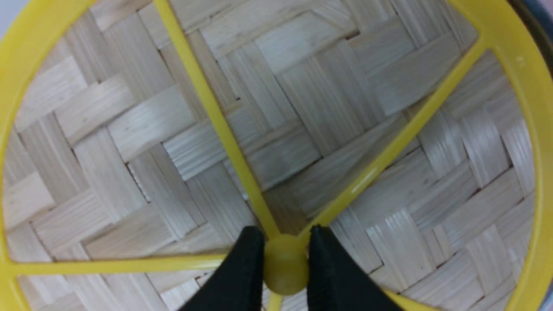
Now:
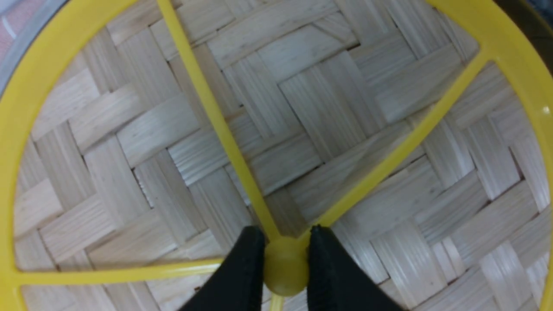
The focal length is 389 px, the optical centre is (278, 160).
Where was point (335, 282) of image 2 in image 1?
on the gripper
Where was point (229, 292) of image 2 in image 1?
on the gripper
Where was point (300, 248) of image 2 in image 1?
on the gripper
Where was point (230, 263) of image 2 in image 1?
on the gripper
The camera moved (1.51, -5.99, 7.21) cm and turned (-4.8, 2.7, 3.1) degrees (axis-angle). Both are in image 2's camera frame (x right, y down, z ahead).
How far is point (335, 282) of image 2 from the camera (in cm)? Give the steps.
Match in image 1: it moves with the camera, so can't triangulate
Estimated depth ≈ 8.4 cm
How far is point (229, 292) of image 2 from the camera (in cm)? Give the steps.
Match in image 1: it moves with the camera, so can't triangulate
Estimated depth ≈ 7.9 cm
